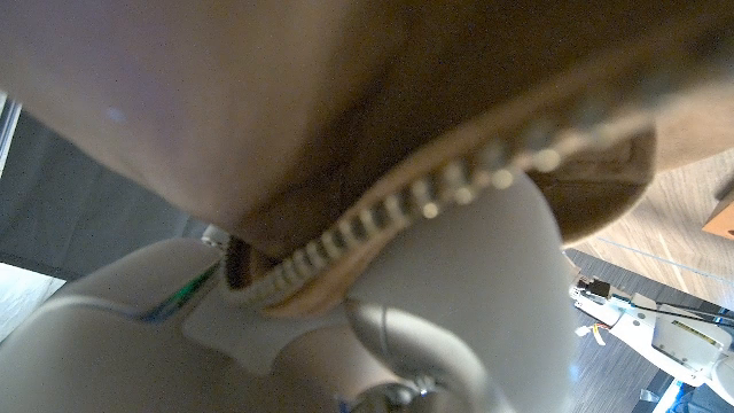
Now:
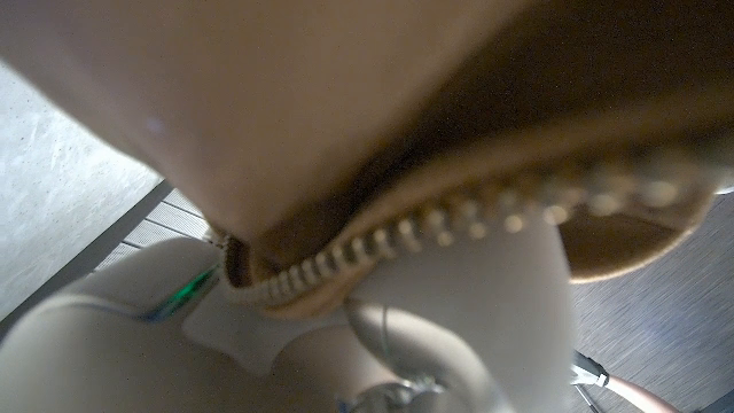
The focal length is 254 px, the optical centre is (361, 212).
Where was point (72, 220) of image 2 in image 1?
out of view
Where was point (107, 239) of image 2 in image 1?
out of view
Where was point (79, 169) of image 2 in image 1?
out of view
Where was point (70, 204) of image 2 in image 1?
out of view
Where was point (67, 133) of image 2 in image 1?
out of view
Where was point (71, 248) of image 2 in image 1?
out of view
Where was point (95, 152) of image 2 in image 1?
out of view
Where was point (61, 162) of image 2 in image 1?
out of view
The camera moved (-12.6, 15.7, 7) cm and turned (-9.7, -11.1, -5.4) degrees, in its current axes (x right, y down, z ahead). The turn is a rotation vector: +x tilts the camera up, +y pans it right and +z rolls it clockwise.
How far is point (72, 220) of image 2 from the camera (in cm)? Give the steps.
Match in image 1: out of view, so can't triangulate
Depth ≈ 100.4 cm
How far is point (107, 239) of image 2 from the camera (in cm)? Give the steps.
Match in image 1: out of view, so can't triangulate
Depth ≈ 133.7 cm
